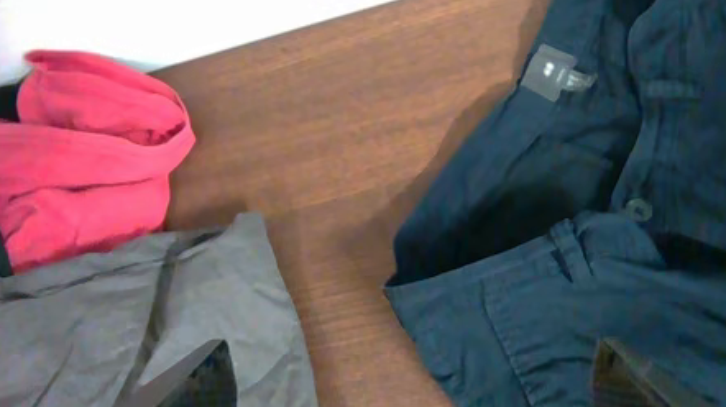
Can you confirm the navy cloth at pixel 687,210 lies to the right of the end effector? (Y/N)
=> Y
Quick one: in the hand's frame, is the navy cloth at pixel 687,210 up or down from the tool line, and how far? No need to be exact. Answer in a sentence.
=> You'd move 10 cm down.
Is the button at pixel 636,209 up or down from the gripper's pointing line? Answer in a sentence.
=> To aim directly at the button at pixel 636,209, the end effector must shift, in its own frame, down.
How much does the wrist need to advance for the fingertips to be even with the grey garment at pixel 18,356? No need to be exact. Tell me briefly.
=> Roughly 19 cm.
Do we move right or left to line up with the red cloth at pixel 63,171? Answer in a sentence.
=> The answer is left.
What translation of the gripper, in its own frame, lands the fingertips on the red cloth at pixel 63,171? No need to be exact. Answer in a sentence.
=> Move 26 cm left, 10 cm down and 28 cm forward.
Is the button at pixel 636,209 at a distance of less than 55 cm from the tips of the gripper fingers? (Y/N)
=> Y
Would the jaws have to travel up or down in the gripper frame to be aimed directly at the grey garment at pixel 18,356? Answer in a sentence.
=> Shift down.
